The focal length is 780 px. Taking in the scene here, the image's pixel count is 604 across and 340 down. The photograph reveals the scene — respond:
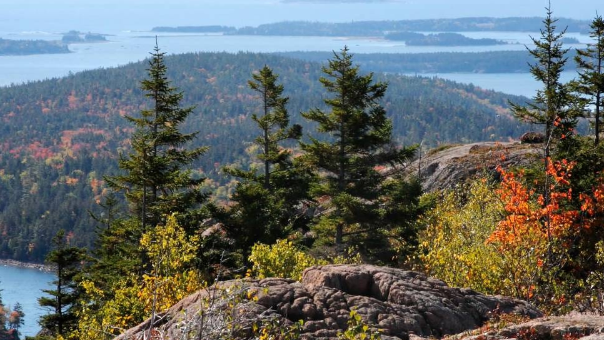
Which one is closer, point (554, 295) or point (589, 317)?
point (589, 317)

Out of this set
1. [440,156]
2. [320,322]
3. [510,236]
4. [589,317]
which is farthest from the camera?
[440,156]

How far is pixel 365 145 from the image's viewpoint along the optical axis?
195ft

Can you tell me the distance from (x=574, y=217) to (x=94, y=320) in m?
25.1

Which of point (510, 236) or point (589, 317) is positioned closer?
point (589, 317)

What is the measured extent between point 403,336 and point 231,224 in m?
37.0

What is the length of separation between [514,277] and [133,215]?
1738 inches

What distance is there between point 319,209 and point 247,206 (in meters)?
17.7

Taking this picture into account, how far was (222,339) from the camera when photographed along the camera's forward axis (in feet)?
51.2

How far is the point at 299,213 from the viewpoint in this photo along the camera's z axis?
6721 centimetres

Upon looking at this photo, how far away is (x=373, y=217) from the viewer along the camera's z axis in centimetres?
5816

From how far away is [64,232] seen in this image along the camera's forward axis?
68.3 meters

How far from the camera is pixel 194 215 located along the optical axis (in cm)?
5404

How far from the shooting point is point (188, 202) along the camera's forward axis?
55.7m

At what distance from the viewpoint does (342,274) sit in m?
23.0

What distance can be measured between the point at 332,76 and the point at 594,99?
19.2 meters

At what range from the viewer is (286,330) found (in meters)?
19.4

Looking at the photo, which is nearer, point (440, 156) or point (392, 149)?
point (392, 149)

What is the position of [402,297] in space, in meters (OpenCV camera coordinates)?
(2.88, 3.67, 22.02)

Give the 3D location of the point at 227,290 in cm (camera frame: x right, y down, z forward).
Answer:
(-182, 295, 1883)

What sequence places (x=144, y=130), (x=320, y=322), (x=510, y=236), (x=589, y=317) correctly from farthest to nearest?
(x=144, y=130)
(x=510, y=236)
(x=320, y=322)
(x=589, y=317)

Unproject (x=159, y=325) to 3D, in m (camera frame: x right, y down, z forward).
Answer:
(-4.09, 4.45, 21.91)

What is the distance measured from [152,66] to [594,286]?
128 ft
